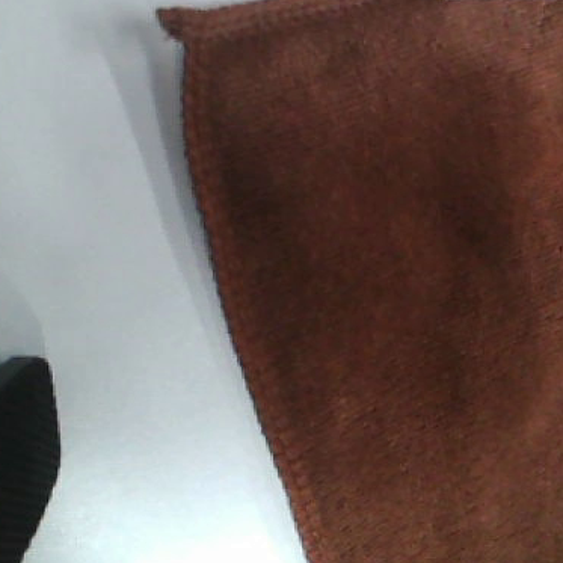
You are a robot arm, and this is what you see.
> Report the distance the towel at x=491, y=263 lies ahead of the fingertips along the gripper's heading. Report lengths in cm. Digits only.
3.8
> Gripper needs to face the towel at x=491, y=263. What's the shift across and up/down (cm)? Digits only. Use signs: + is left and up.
-3.3, 0.8
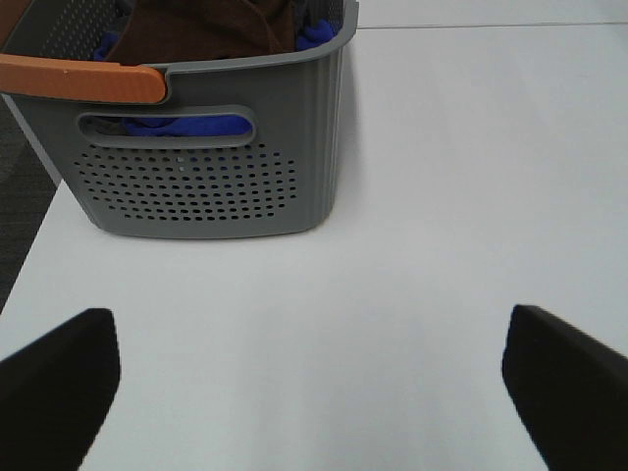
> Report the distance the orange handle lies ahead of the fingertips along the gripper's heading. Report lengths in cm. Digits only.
21.0
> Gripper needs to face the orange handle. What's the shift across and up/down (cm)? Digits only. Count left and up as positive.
14.0, 4.4
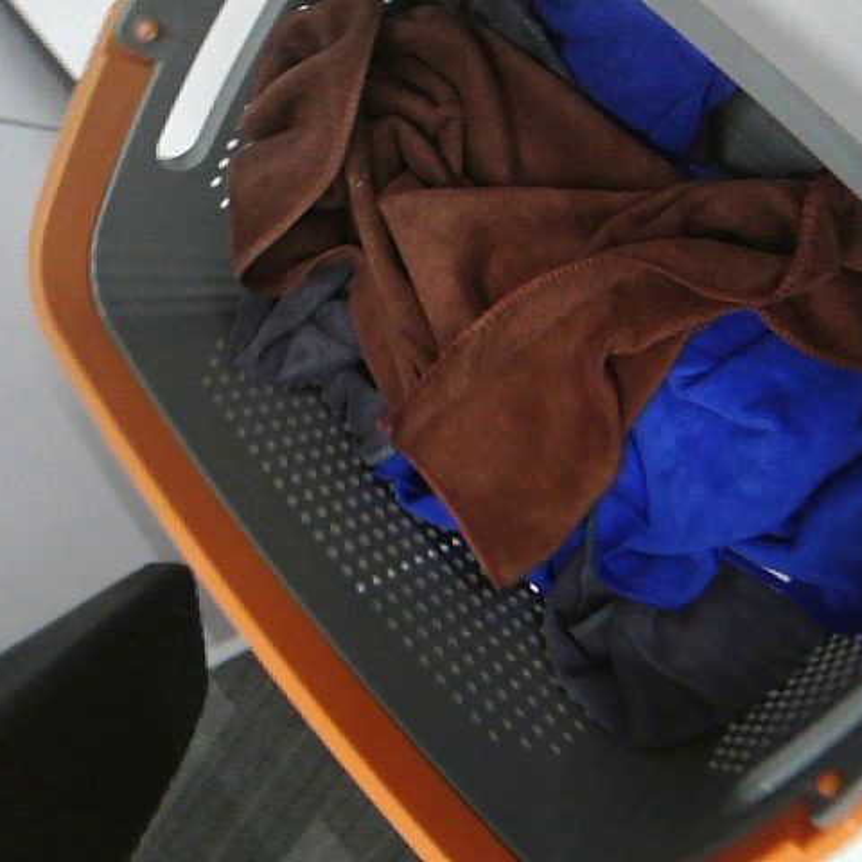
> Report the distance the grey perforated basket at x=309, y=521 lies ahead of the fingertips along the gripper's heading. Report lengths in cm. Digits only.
24.6
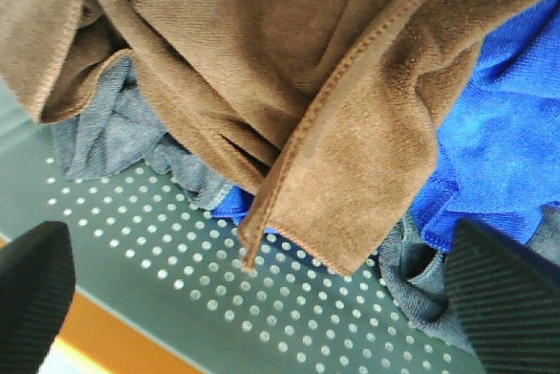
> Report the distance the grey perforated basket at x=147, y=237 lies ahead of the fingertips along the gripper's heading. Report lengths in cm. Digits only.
12.1
